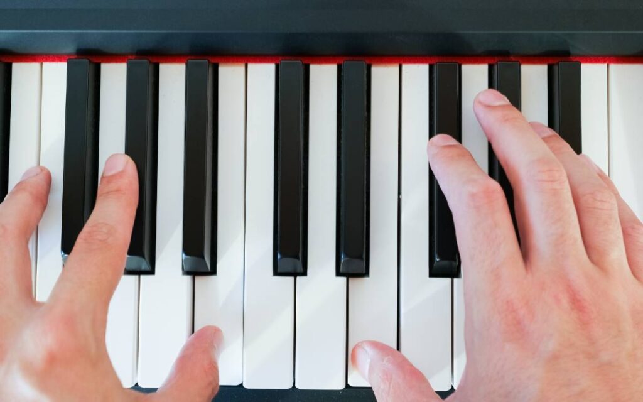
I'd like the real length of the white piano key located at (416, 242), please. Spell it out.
Fifteen centimetres
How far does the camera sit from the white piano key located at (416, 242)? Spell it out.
Thirty-six centimetres
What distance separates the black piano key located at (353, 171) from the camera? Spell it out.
Thirty-five centimetres
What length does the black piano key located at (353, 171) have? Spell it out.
Ten centimetres
